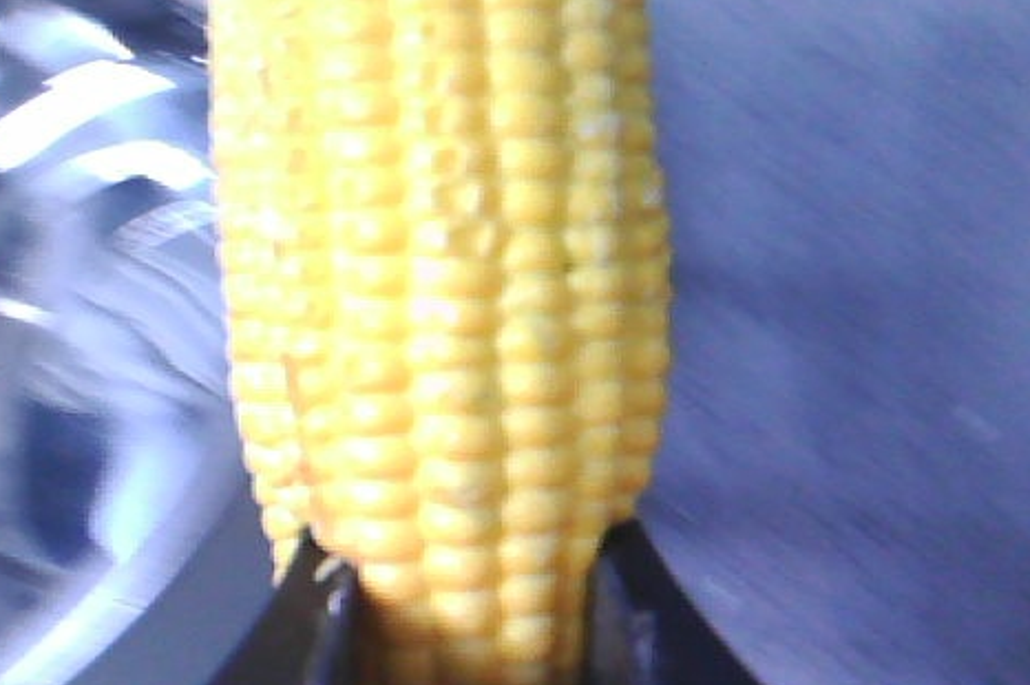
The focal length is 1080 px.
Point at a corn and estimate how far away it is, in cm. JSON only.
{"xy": [443, 226], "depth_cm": 8.6}
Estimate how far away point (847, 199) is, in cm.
29.4
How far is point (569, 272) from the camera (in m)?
0.089
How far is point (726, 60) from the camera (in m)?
0.323
